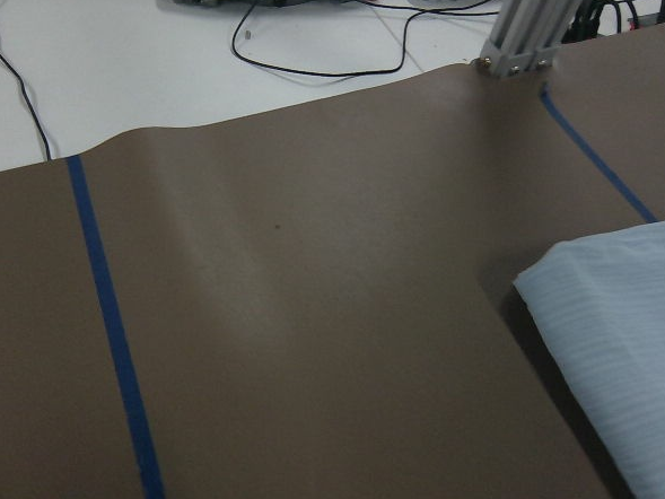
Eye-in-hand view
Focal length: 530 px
(1) Pick the nearer of point column 78, row 127 and point column 583, row 286.
Solution: Point column 583, row 286.
(2) whats closer to the camera point column 414, row 15 or point column 551, row 182
Solution: Point column 551, row 182.
(3) Please verify whether the lens is less than 20 centimetres from point column 463, row 441.
Solution: No.
(4) Kindly provide the distance between point column 78, row 127 and point column 583, row 286.
Solution: 49.3 centimetres.
